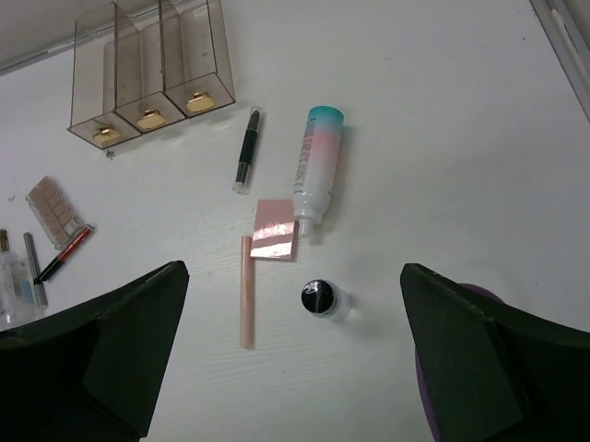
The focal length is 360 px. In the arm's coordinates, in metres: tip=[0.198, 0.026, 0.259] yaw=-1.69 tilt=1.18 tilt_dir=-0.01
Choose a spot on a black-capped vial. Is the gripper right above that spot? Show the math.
Black-capped vial: pixel (318, 298)
Spot straight below the gripper: (362, 309)
Offset right in the picture ≈ -0.028 m
Offset up in the picture ≈ 0.004 m
Picture right, in the arm's axes = (cos(yaw), sin(yaw)) = (cos(-1.69), sin(-1.69)) = (-0.119, -0.993)
Picture up, in the arm's axes = (-sin(yaw), cos(yaw)) = (0.993, -0.119)
Move = offset right * picture right + offset up * picture up = -0.028 * (-0.119, -0.993) + 0.004 * (0.993, -0.119) = (0.007, 0.027) m
Target = tip + move = (0.198, 0.026) + (0.007, 0.027) = (0.205, 0.053) m
Distance to move = sqrt(0.007^2 + 0.027^2) = 0.028 m
Lined up (within 0.02 m)? 0.028 >= 0.02, so no
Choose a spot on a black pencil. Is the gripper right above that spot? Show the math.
Black pencil: pixel (246, 159)
Spot straight below the gripper: (362, 309)
Offset right in the picture ≈ -0.136 m
Offset up in the picture ≈ 0.191 m
Picture right, in the arm's axes = (cos(yaw), sin(yaw)) = (cos(-1.69), sin(-1.69)) = (-0.119, -0.993)
Picture up, in the arm's axes = (-sin(yaw), cos(yaw)) = (0.993, -0.119)
Move = offset right * picture right + offset up * picture up = -0.136 * (-0.119, -0.993) + 0.191 * (0.993, -0.119) = (0.206, 0.112) m
Target = tip + move = (0.198, 0.026) + (0.206, 0.112) = (0.404, 0.138) m
Distance to move = sqrt(0.206^2 + 0.112^2) = 0.234 m
Lined up (within 0.02 m)? 0.234 >= 0.02, so no
